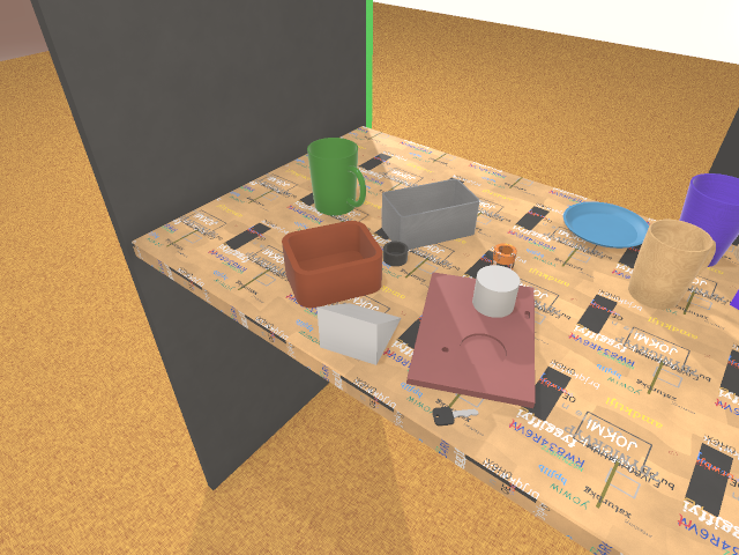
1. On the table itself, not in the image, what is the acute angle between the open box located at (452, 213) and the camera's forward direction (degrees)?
69
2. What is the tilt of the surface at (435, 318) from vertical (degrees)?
90
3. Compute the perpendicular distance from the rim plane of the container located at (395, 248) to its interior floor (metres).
0.017
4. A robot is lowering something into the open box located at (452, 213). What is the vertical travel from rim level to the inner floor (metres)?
0.058
